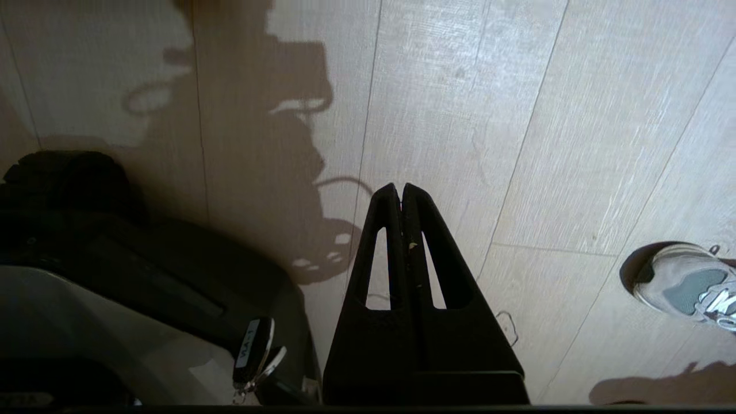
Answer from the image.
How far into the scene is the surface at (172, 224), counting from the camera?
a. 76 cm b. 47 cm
b
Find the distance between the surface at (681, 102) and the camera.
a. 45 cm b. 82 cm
a
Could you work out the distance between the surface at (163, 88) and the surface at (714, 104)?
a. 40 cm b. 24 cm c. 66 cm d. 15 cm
c
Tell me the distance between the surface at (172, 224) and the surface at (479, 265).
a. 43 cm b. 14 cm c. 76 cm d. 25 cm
a
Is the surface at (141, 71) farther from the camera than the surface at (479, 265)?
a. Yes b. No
b
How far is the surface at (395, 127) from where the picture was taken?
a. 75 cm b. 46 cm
b
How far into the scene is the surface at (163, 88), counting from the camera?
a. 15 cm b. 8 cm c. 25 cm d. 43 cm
d
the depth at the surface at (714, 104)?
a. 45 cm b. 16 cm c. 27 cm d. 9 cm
a
